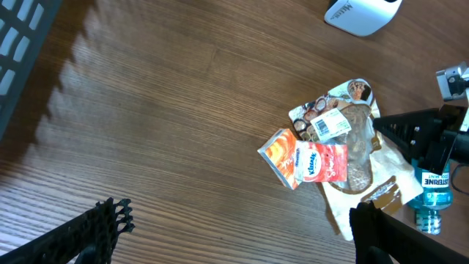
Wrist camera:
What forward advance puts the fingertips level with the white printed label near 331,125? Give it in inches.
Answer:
Roughly 9.8 inches
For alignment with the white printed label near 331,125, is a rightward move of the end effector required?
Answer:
Yep
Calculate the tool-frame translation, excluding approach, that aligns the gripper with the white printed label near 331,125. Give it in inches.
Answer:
5.6 inches right; 2.9 inches down
